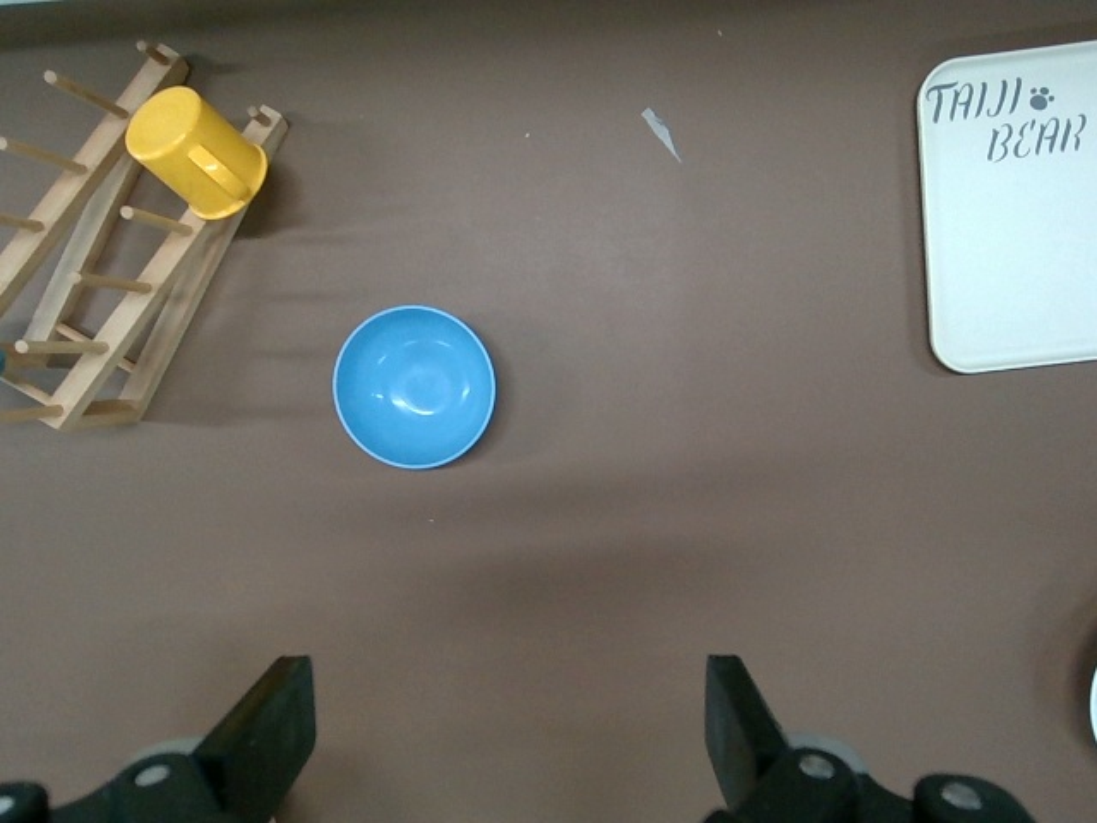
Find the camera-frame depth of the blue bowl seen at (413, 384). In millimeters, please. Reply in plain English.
The camera depth at the blue bowl seen at (413, 384) is 586 mm.
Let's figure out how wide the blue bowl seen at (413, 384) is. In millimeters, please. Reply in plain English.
In reality, the blue bowl seen at (413, 384) is 138 mm wide.
